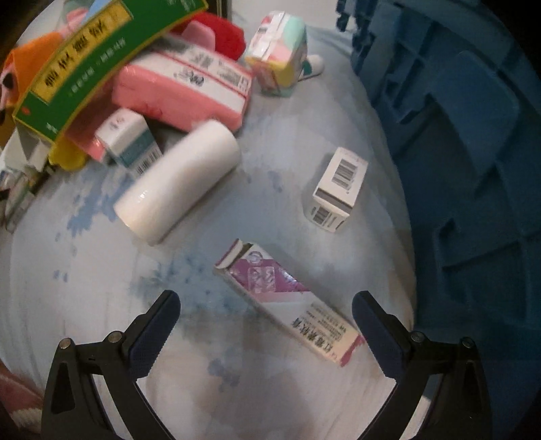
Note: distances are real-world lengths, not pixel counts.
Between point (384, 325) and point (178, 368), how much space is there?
14.3 centimetres

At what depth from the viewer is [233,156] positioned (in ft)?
0.515

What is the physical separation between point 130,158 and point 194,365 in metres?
0.177

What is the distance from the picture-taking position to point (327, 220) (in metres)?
0.158

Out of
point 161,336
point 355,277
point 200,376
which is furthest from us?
point 355,277

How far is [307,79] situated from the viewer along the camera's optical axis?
230 mm

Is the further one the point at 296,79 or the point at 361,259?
the point at 296,79

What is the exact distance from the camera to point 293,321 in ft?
0.430

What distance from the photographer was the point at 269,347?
137 millimetres

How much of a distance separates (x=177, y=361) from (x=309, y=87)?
32.8 centimetres

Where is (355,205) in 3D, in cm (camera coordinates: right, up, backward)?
(8.3, 2.3, -18.3)

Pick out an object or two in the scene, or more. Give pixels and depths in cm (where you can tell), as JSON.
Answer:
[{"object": "small barcoded box", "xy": [338, 190], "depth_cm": 14.5}, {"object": "table", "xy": [101, 288], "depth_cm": 13.3}, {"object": "blue crate", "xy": [456, 135]}, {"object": "white roll", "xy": [179, 183], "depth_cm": 13.6}]

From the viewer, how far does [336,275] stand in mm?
160

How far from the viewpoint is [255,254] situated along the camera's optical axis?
14.7 centimetres

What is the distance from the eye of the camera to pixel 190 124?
16.1cm

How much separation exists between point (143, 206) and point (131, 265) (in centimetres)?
6.0

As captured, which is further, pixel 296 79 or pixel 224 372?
pixel 296 79

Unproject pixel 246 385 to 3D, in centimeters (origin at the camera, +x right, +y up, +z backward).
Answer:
(-1.6, -11.6, -12.5)
